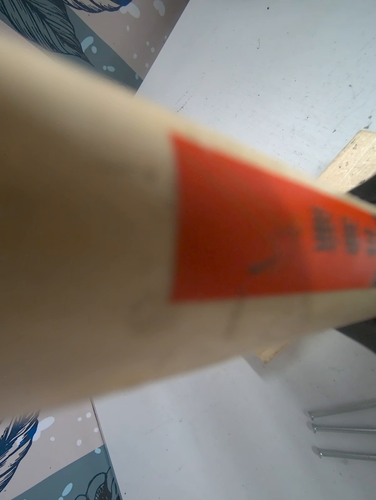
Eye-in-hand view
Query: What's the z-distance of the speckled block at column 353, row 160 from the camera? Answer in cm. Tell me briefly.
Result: The camera is 18.3 centimetres from the speckled block at column 353, row 160.
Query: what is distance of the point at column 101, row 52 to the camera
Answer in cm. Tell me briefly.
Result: Somewhere near 46.1 centimetres.
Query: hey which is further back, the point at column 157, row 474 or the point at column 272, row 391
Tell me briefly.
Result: Farther: the point at column 157, row 474
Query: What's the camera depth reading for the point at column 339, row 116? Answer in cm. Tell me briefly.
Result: The camera is 23.7 centimetres from the point at column 339, row 116.
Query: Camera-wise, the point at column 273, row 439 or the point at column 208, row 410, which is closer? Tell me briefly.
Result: The point at column 273, row 439 is in front.
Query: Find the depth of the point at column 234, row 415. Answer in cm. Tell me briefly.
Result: It's roughly 22.9 centimetres from the lens.
